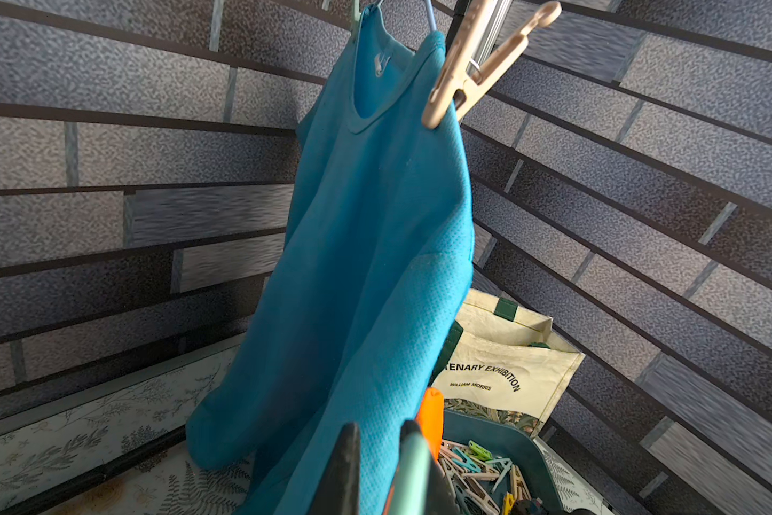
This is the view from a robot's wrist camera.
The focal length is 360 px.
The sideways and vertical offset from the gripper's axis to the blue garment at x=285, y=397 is 3.7 in to the left and 9.1 in down.
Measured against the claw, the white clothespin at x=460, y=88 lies right.
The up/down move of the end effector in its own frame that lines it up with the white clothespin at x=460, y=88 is 2.6 in up.
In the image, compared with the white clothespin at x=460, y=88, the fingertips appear lower.
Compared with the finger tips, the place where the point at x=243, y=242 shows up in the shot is higher.
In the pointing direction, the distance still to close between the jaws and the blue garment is 8.0 in.
